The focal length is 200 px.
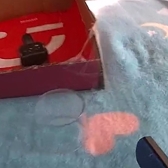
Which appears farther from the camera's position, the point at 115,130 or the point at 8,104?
the point at 8,104

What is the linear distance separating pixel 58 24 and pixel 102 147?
249 millimetres

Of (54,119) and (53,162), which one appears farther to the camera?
(54,119)

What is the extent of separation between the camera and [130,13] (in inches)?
14.23

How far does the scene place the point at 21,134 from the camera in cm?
15.5

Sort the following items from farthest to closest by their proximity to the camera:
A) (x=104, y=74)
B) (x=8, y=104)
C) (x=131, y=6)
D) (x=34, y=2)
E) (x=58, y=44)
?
(x=131, y=6) → (x=34, y=2) → (x=58, y=44) → (x=104, y=74) → (x=8, y=104)

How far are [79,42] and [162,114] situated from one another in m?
0.152

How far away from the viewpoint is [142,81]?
0.645 feet

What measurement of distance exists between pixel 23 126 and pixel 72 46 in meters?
0.138

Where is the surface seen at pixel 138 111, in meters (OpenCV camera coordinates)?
(0.048, 0.024, 0.166)

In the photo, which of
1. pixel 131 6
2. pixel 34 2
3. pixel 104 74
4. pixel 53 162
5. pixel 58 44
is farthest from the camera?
pixel 131 6

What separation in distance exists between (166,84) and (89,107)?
84 millimetres

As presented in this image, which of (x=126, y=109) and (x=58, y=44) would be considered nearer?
(x=126, y=109)

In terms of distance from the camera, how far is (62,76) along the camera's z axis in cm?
16.9

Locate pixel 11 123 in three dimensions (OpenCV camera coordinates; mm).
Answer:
(-65, 37, 164)

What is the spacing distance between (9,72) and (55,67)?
1.56 inches

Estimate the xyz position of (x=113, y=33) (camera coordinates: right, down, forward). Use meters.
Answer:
(0.046, -0.078, 0.292)

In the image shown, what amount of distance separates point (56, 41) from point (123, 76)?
0.402 feet

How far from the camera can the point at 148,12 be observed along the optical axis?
0.365 meters

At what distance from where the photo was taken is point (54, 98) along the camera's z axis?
18.8 centimetres

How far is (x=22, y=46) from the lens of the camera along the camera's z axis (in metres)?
0.230

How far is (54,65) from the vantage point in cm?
15.7

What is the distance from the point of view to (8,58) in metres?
0.252
